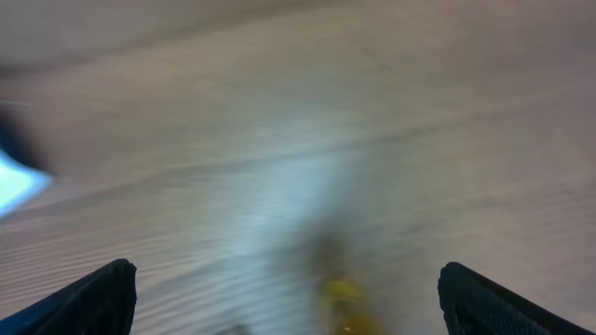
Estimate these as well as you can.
The depth of the point at column 186, row 14 is 0.341 metres.
Comparing the point at column 71, row 103 and the point at column 391, row 262, the smaller distance from the camera belongs to the point at column 391, row 262.
A straight line from the point at column 125, row 58 to the point at column 222, row 228 would be 0.225 metres long.
From the look of it, the point at column 222, row 228 is 0.302 metres from the camera.
Measured in 3D, the distance from the point at column 276, row 211 to the point at column 485, row 239 is 0.205 metres.
